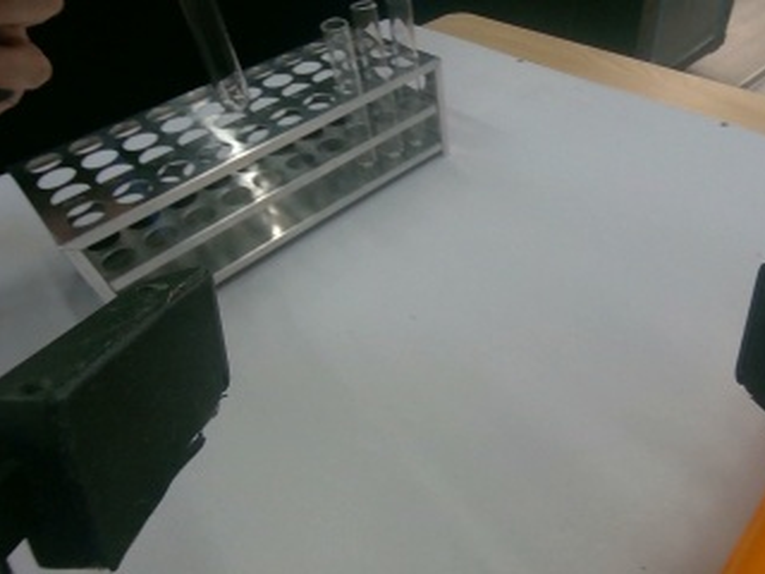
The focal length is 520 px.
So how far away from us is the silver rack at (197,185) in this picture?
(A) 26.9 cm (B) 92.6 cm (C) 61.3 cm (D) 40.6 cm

A

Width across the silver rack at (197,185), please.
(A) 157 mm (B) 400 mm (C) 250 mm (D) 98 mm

D

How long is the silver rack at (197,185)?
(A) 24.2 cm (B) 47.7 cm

A

